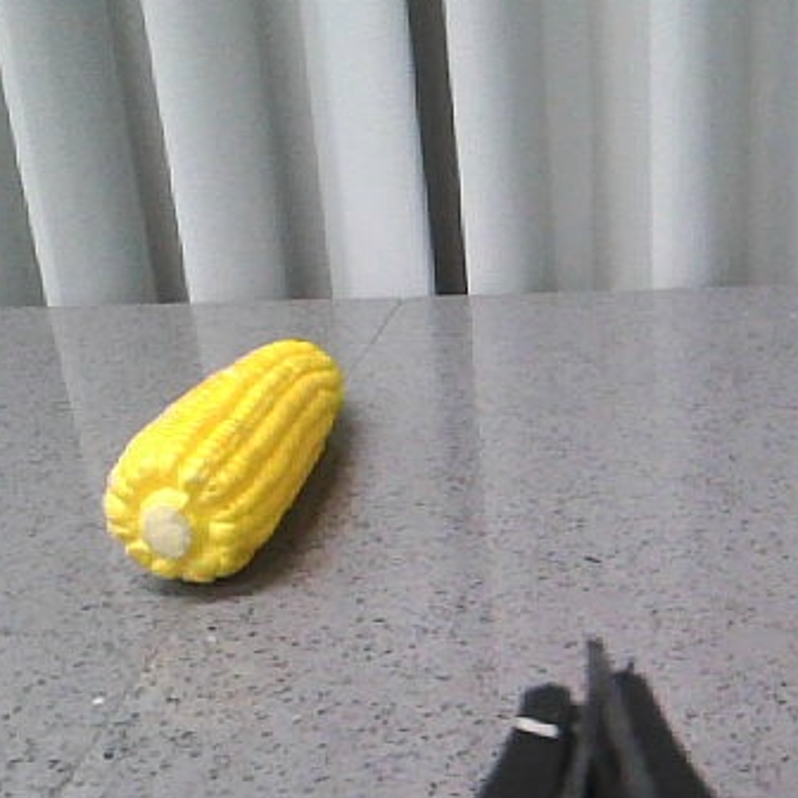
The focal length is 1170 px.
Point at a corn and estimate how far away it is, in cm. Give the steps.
Position in the image: (229, 457)
Edge pixels: (176, 402), (286, 513)
Span in pixels = √((286 − 176)² + (513 − 402)²) = 156 px
True span ≈ 5.1 cm
Distance = focal length × true span / span in pixels = 1170 × 5.1 / 156 = 38.2 cm
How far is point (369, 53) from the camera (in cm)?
67.0
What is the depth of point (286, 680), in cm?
31.6
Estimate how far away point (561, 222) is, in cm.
71.1
